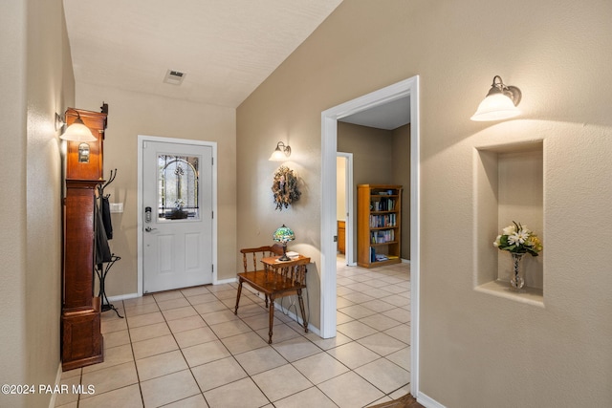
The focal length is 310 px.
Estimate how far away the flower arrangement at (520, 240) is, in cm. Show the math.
Opposite edges: (497, 234), (542, 250)
True size ~ 25.1 cm
Apparent size = sqrt((542 - 497)**2 + (250 - 234)**2) = 48 px
Distance = focal length * true size / apparent size = 310 * 25.1 / 48 = 162.1 cm
